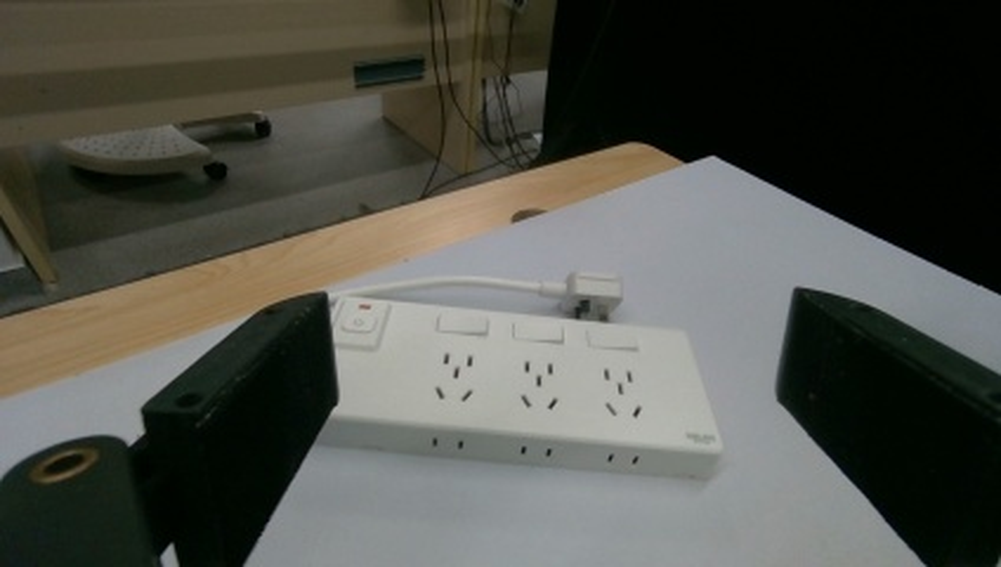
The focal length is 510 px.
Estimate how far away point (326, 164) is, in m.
1.791
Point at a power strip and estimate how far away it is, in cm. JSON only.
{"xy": [473, 383], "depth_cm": 26.7}
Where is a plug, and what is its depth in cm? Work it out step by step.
Location: (593, 298)
Edges: (565, 296), (622, 296)
Size in pixels = 622 - 565 = 57 px
Actual size ≈ 3.6 cm
Distance = focal length * actual size / size in pixels = 510 * 3.6 / 57 = 32.2 cm
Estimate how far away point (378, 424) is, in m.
0.246
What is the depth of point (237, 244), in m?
1.409
